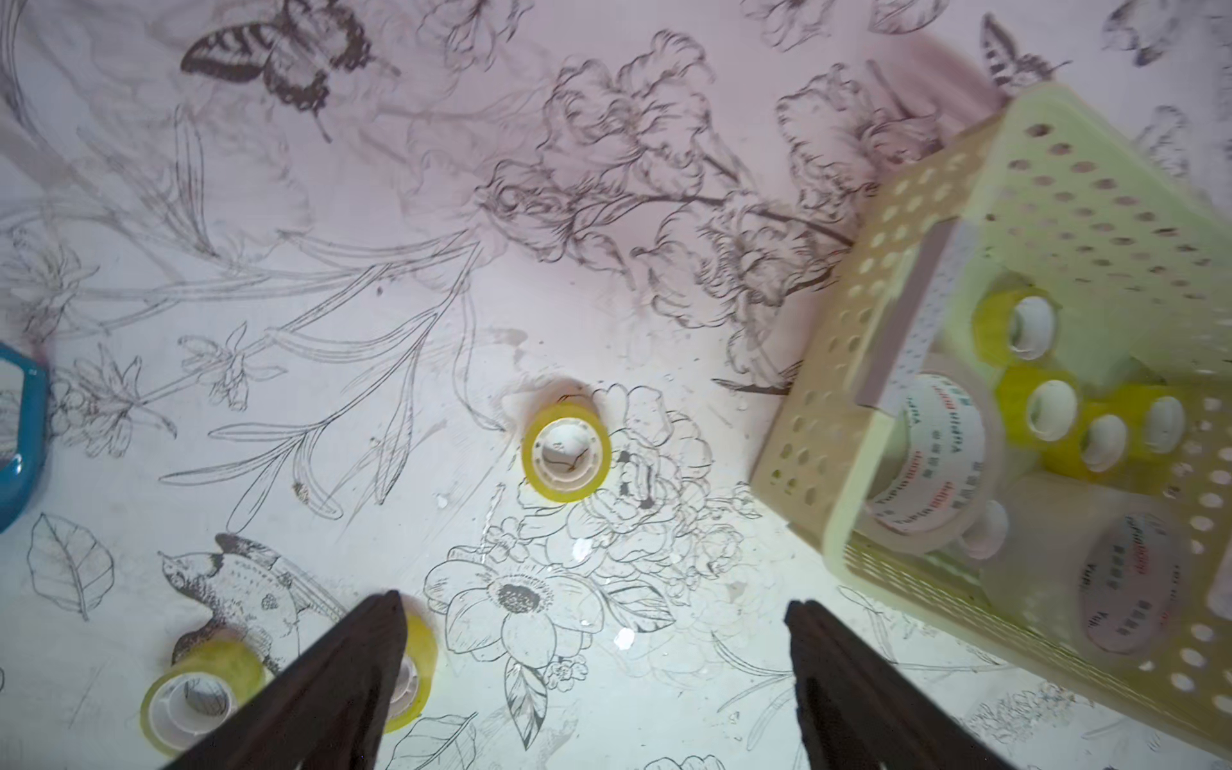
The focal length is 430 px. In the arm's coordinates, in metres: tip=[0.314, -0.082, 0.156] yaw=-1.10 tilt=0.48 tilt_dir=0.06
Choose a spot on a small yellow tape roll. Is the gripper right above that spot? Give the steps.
Small yellow tape roll: at (566, 444)
Spot straight below the gripper: (544, 474)
Offset right in the picture ≈ 0.013 m
Offset up in the picture ≈ 0.011 m
Picture right, in the arm's axes = (cos(yaw), sin(yaw)) = (cos(-1.10), sin(-1.10)) = (0.454, -0.891)
Picture up, in the arm's axes = (-sin(yaw), cos(yaw)) = (0.891, 0.454)
Move = offset right × picture right + offset up × picture up = 0.013 × (0.454, -0.891) + 0.011 × (0.891, 0.454) = (0.016, -0.007) m
Target = tip + move = (0.314, -0.082) + (0.016, -0.007) = (0.330, -0.089) m
Distance to move = √(0.016² + (-0.007)²) = 0.017 m
Lined up (within 0.02 m)? 0.017 < 0.02, so yes
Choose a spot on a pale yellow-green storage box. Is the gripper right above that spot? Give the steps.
Pale yellow-green storage box: at (1084, 220)
Spot straight below the gripper: (544, 474)
Offset right in the picture ≈ 0.259 m
Offset up in the picture ≈ 0.118 m
Picture right, in the arm's axes = (cos(yaw), sin(yaw)) = (cos(-1.10), sin(-1.10)) = (0.454, -0.891)
Picture up, in the arm's axes = (-sin(yaw), cos(yaw)) = (0.891, 0.454)
Move = offset right × picture right + offset up × picture up = 0.259 × (0.454, -0.891) + 0.118 × (0.891, 0.454) = (0.223, -0.177) m
Target = tip + move = (0.314, -0.082) + (0.223, -0.177) = (0.537, -0.259) m
Distance to move = √(0.223² + (-0.177)²) = 0.285 m
Lined up (within 0.02 m)? 0.285 ≥ 0.02, so no
